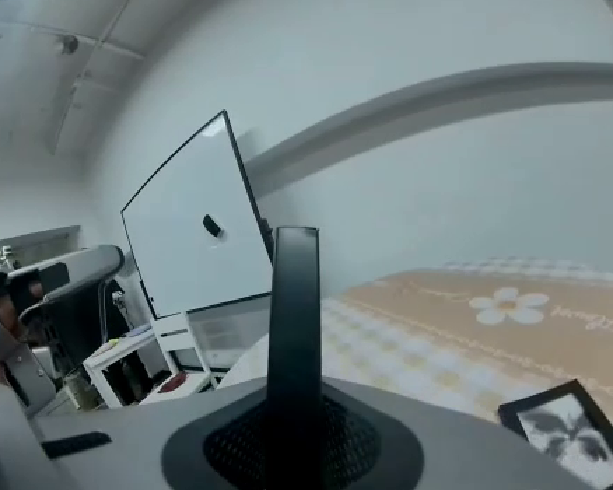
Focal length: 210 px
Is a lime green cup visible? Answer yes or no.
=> no
